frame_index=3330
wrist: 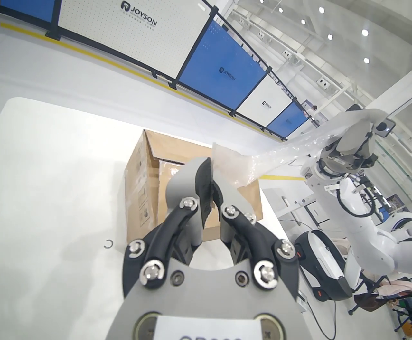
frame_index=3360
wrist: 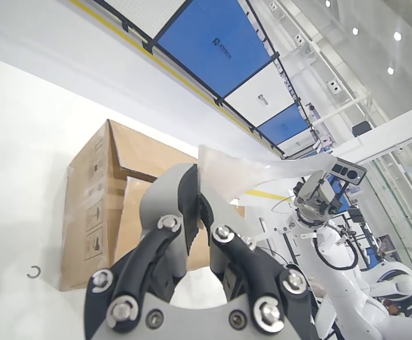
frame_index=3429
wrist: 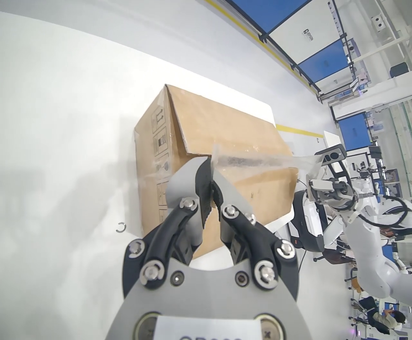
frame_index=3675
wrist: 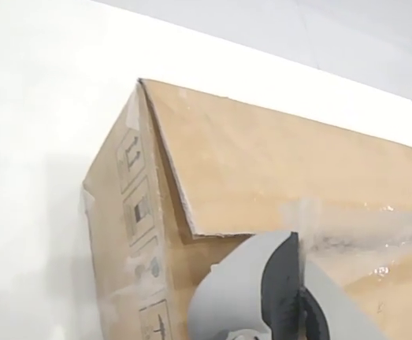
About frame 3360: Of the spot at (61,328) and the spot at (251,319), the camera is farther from the spot at (61,328).
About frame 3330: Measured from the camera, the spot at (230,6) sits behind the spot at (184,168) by 4.04 meters.
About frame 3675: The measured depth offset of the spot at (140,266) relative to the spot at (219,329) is 0.16 meters.
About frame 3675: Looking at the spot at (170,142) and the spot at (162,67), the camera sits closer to the spot at (170,142).
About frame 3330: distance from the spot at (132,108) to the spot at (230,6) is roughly 5.02 meters
